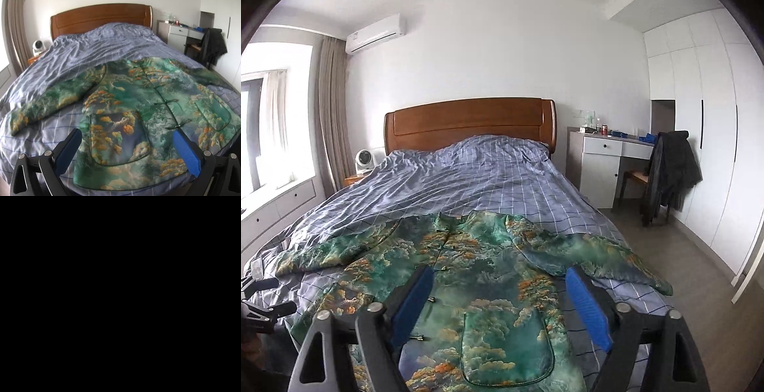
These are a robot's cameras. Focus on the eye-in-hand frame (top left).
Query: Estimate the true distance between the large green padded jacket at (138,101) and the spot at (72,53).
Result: ~33.7 inches
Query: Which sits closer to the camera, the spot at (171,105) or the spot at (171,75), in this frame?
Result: The spot at (171,105)
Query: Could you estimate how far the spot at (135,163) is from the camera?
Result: ~8.4 inches
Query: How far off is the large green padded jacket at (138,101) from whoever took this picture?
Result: ~14.0 inches
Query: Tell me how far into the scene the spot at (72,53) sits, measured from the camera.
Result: ~35.5 inches
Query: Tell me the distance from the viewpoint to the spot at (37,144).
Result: ~10.3 inches
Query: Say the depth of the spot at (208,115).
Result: ~10.4 inches
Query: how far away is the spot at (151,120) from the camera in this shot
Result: ~11.5 inches
